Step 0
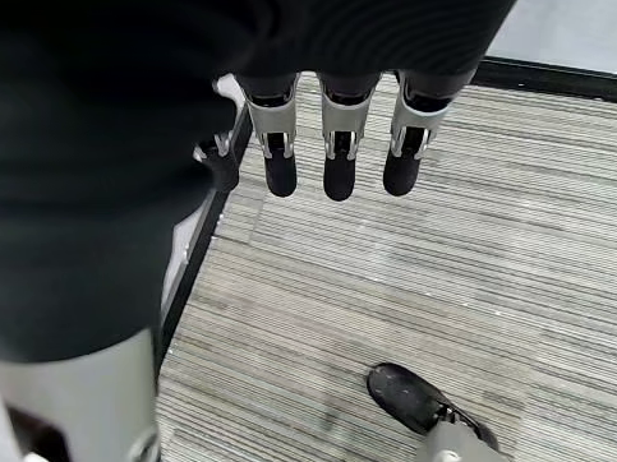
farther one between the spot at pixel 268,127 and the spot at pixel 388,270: the spot at pixel 388,270
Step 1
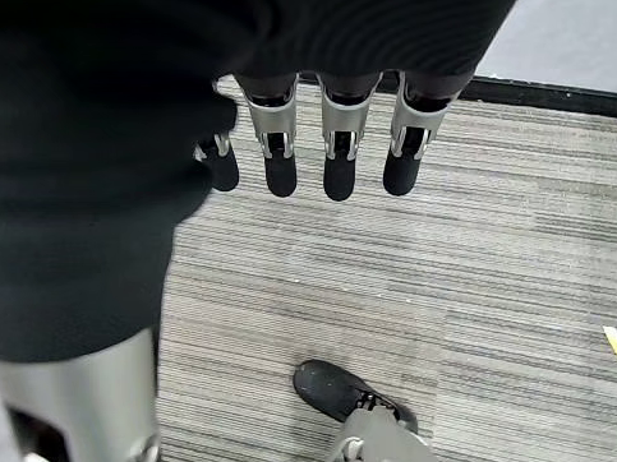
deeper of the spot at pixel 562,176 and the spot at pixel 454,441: the spot at pixel 562,176
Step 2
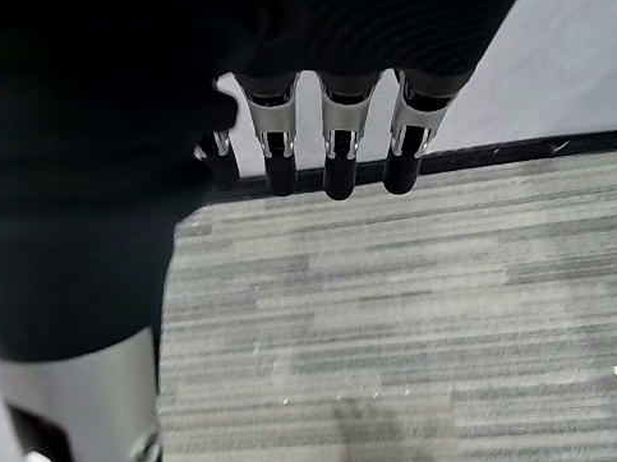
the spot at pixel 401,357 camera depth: 58.3cm
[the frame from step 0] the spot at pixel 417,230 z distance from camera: 64.3cm
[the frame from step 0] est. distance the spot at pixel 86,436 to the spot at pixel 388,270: 59.1cm
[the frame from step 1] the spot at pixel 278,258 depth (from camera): 66.0cm
